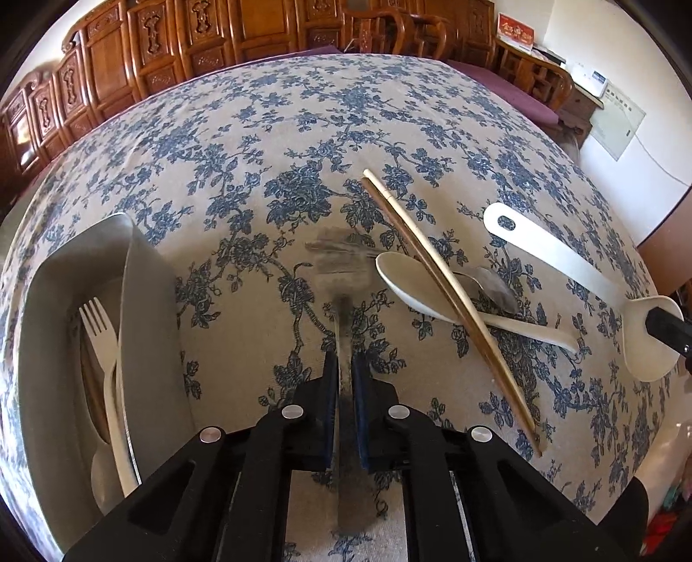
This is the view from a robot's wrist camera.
ok so the point at (415, 203) and the point at (296, 122), which one is further away from the camera in this shot
Answer in a sentence. I'd go with the point at (296, 122).
ok so the point at (193, 222) and the point at (423, 379), which one is further away from the camera in this shot
Answer in a sentence. I'd go with the point at (193, 222).
How far is the point at (566, 323) from where the picture was taken? Roughly is fine. Answer in a sentence. I'd estimate 14 centimeters.
From the camera's point of view, is the point at (539, 292) more than 37 centimeters away? Write 1 for yes and 0 for no. 0
